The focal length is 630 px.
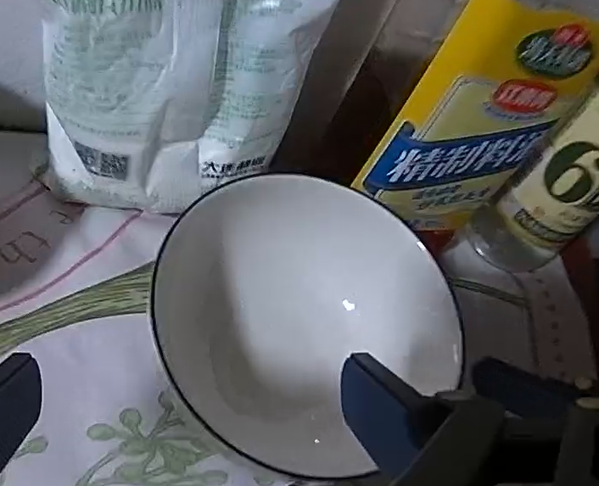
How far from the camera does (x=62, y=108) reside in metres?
0.219

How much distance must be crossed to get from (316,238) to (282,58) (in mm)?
72

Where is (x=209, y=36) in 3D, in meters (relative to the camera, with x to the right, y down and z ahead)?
(-0.031, -0.073, 0.216)

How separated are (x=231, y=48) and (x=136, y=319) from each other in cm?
11.4

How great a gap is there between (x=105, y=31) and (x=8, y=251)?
0.345ft

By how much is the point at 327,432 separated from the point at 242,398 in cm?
3.9

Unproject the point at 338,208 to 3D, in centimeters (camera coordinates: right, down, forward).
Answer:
(1.5, -1.4, 25.1)

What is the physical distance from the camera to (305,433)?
0.823 feet

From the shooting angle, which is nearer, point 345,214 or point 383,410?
point 383,410

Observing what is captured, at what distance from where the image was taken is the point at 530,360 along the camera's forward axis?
319 millimetres

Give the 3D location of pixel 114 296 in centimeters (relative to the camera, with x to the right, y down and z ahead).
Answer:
(-7.5, 2.2, 25.2)

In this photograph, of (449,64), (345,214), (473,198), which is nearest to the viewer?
(449,64)

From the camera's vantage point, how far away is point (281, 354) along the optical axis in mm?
265

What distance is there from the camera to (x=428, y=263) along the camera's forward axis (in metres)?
0.248

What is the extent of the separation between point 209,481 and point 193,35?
6.53 inches

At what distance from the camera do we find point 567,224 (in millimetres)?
308

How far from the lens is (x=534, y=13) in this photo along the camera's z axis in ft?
0.616

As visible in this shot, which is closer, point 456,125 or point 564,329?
point 456,125

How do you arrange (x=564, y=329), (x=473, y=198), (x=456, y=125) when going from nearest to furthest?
(x=456, y=125), (x=473, y=198), (x=564, y=329)

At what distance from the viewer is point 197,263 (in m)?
0.231

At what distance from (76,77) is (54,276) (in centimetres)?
8.7

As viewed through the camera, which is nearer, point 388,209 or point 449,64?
point 449,64

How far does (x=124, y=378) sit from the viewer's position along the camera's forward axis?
0.777 ft
